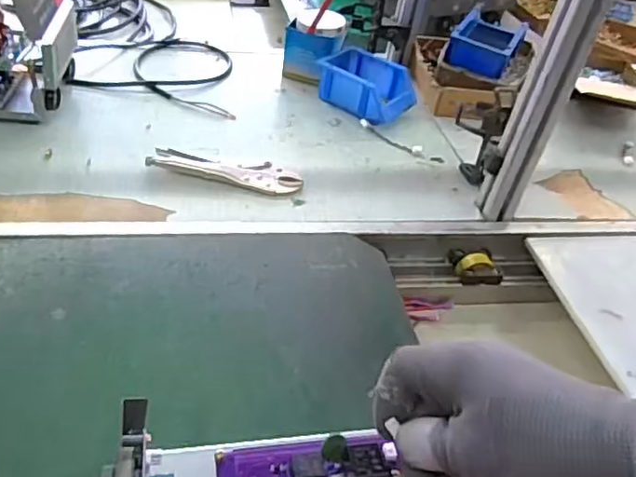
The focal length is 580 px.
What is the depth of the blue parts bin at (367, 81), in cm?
101.6
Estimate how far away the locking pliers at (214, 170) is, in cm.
81.8
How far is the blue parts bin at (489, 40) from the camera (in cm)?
104.6
